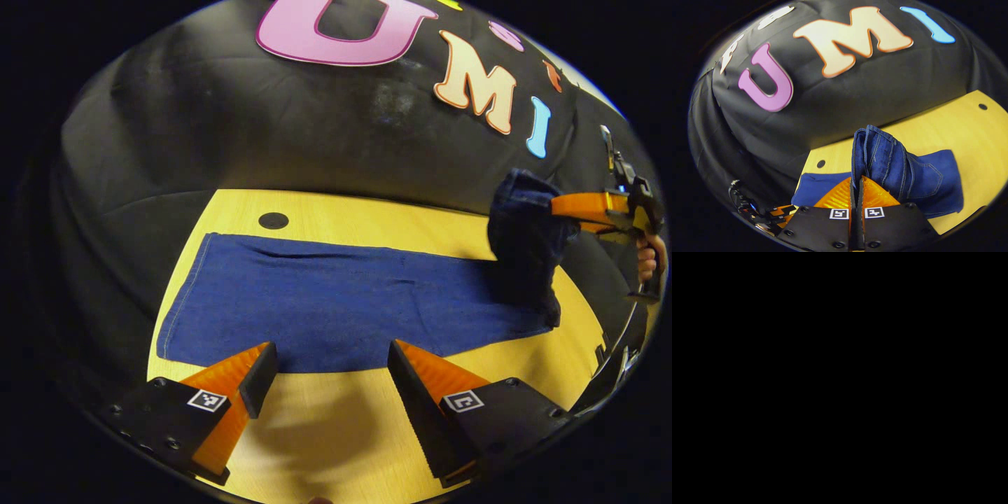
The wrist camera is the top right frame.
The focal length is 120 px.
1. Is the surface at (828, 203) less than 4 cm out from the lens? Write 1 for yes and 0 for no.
0
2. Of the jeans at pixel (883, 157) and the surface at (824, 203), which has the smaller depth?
the surface at (824, 203)
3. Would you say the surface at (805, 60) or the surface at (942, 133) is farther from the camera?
the surface at (805, 60)
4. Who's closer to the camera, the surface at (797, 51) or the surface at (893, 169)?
the surface at (893, 169)
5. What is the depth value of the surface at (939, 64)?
20.9 cm
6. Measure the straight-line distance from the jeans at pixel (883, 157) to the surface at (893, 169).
2.1 cm
